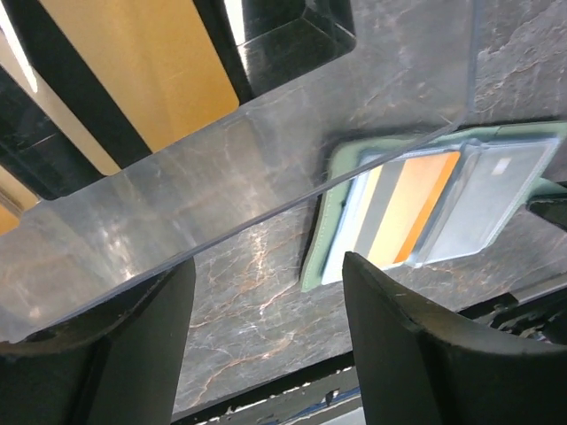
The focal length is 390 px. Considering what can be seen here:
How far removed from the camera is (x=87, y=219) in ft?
0.508

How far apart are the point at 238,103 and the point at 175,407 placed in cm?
24.9

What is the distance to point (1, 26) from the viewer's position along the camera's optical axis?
104 mm

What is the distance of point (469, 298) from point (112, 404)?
13.98 inches

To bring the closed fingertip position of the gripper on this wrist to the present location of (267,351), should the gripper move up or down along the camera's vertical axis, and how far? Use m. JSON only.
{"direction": "down", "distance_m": 0.083}

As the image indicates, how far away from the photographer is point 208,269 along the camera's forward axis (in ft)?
0.662

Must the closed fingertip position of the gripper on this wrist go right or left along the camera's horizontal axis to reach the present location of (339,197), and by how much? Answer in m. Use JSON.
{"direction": "right", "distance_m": 0.035}

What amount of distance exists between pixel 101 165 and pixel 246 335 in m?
0.161

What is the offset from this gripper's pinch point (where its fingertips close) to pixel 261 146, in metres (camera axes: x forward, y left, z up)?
(0.014, 0.003, 0.047)

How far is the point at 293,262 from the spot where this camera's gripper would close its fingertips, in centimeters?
7.6

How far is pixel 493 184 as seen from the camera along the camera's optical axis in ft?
0.773

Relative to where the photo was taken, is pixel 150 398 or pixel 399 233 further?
pixel 399 233

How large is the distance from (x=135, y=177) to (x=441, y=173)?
0.159 m

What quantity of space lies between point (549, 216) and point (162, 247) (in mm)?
247

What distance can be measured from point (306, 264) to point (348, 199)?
0.050 metres

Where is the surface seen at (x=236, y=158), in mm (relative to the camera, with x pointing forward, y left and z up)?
(163, 20, 23)

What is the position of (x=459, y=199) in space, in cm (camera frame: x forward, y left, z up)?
(23.5, -10.7, 0.8)

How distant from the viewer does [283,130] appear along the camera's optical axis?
16.2 centimetres

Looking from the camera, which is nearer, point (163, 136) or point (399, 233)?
point (163, 136)

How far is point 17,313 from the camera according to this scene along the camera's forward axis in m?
0.174

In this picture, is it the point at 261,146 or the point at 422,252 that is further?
the point at 422,252

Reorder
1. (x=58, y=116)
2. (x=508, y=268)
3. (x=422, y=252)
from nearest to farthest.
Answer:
(x=58, y=116), (x=422, y=252), (x=508, y=268)

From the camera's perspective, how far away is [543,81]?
200 millimetres

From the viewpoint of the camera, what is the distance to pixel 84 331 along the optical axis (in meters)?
0.075

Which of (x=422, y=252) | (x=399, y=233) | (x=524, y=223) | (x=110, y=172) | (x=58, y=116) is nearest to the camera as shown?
(x=58, y=116)

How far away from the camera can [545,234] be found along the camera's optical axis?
325 millimetres

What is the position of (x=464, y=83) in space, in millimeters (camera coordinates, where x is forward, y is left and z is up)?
(182, -85, 61)
